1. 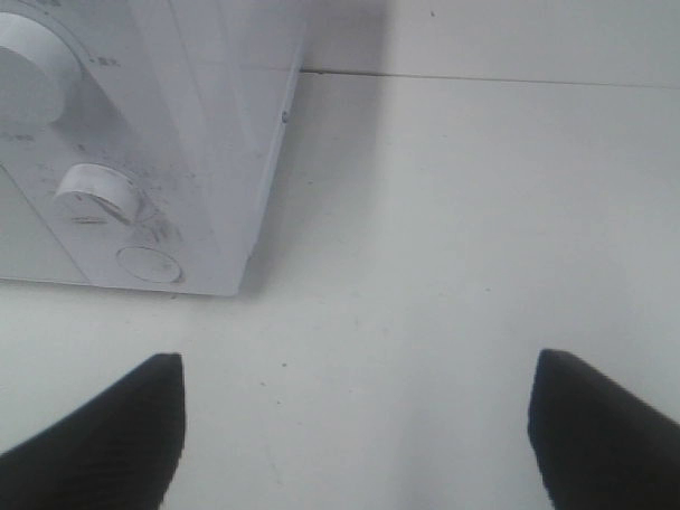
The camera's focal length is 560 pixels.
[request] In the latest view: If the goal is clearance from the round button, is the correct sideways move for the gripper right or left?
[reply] Right.
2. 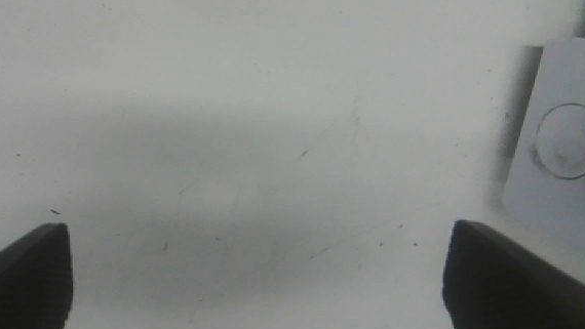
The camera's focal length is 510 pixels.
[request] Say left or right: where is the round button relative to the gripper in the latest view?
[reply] Right.
